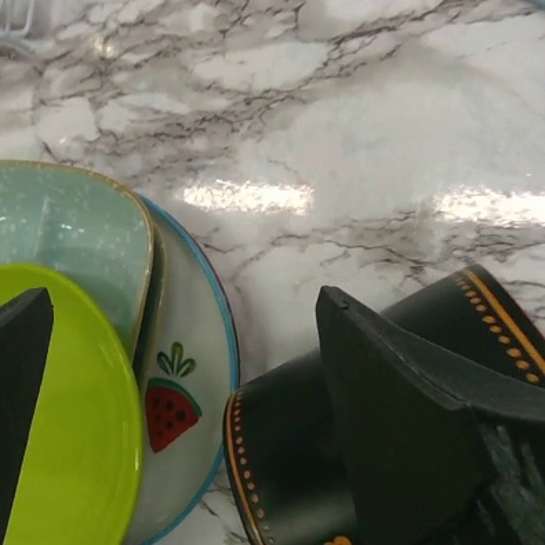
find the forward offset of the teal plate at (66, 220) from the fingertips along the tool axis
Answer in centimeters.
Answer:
roughly 10.0 centimeters
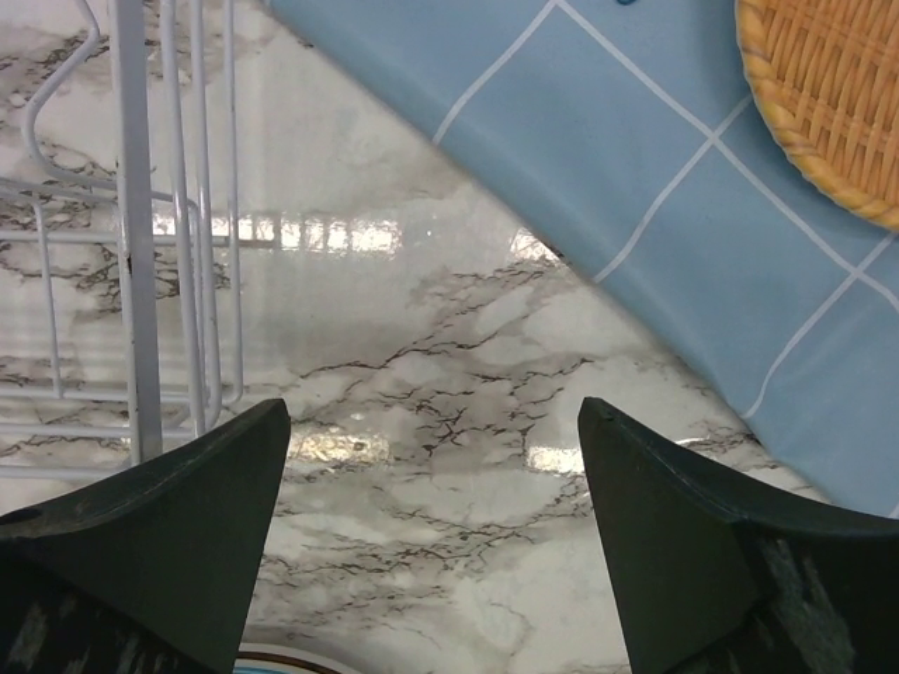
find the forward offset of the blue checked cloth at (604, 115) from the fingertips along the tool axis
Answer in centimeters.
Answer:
roughly 12.3 centimeters
